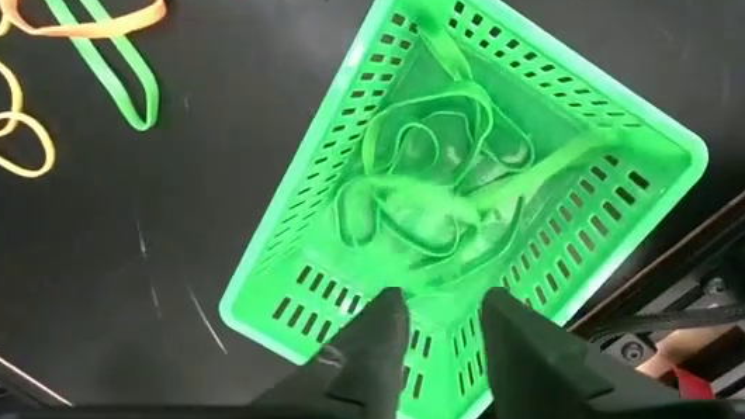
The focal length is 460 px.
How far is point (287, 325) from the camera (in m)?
0.191
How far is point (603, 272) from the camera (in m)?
0.155
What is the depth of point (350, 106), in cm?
15.5
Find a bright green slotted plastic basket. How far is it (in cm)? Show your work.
Position in the image: (620, 117)
Opposite edges: (308, 130), (594, 292)
Apparent size = √((594 - 308)² + (292 - 130)²) = 329 px
Actual size ≈ 11.1 cm
Distance from the camera = focal length · actual size / apparent size = 460 · 11.1 / 329 = 15.5 cm
